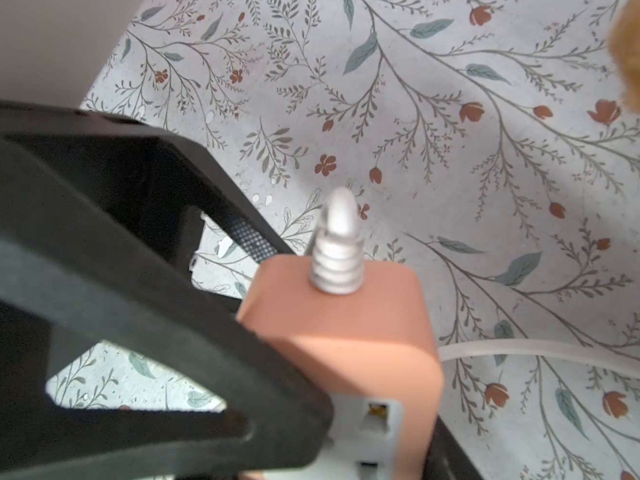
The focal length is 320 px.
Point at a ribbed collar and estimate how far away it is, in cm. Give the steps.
Location: (338, 262)
Edges: (337, 294), (339, 187)
Apparent size = √((339 − 337)² + (294 − 187)²) = 107 px
Actual size ≈ 2.6 cm
Distance from the camera = focal length × actual size ÷ apparent size = 320 × 2.6 ÷ 107 = 7.8 cm
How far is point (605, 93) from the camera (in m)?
0.200
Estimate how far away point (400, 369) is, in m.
0.066
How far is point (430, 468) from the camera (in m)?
0.076
